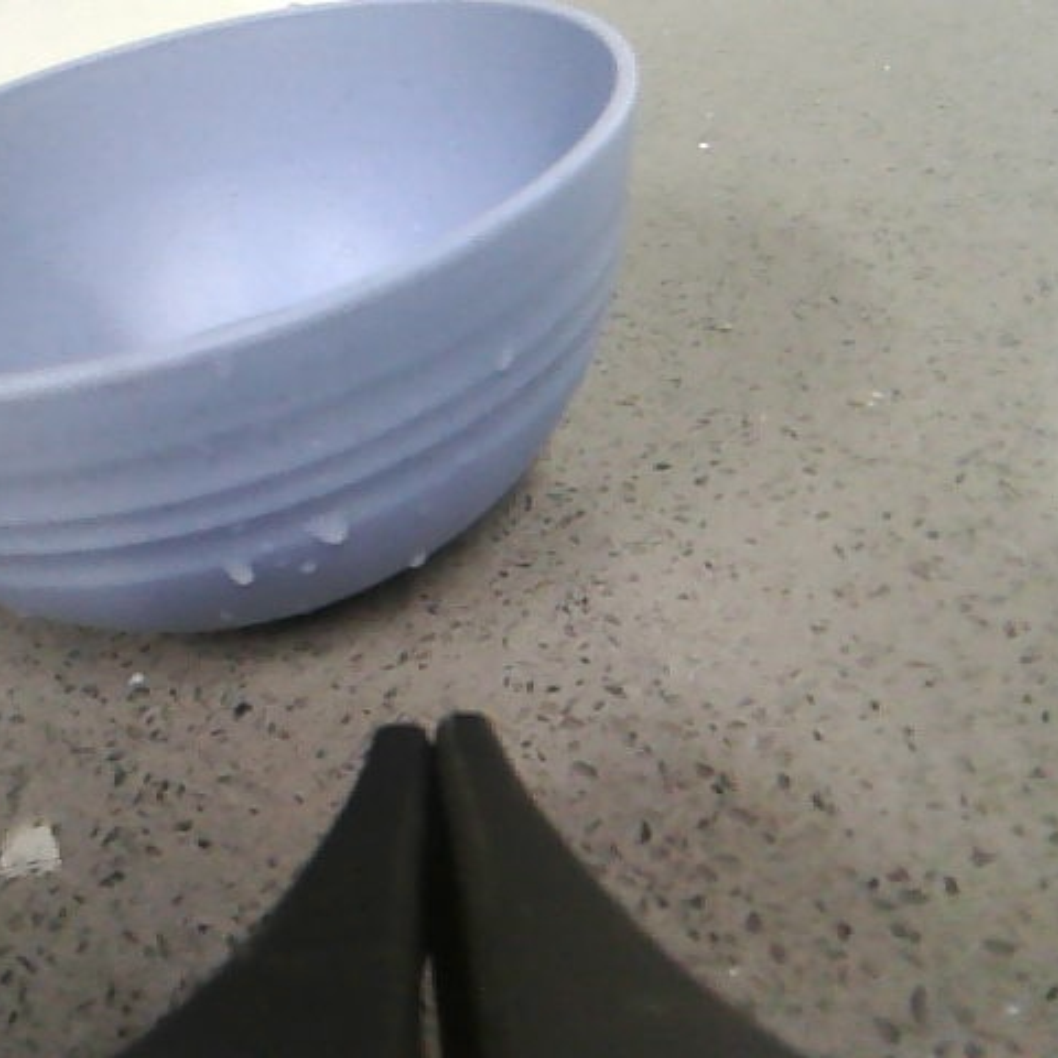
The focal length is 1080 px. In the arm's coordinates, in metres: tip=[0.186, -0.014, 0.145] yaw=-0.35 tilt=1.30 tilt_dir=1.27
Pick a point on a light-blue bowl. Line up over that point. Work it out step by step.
Light-blue bowl: pixel (95, 296)
Spot straight below the gripper: (499, 959)
Offset right in the picture ≈ -0.074 m
Offset up in the picture ≈ 0.148 m
Picture right, in the arm's axes = (cos(yaw), sin(yaw)) = (cos(-0.35), sin(-0.35)) = (0.939, -0.343)
Picture up, in the arm's axes = (-sin(yaw), cos(yaw)) = (0.343, 0.939)
Move = offset right · picture right + offset up · picture up = -0.074 · (0.939, -0.343) + 0.148 · (0.343, 0.939) = (-0.019, 0.164) m
Target = tip + move = (0.186, -0.014) + (-0.019, 0.164) = (0.167, 0.150) m
Length of the move = √((-0.019)² + 0.164²) = 0.165 m
Lined up before moving (within 0.02 m)? 0.165 ≥ 0.02, so no
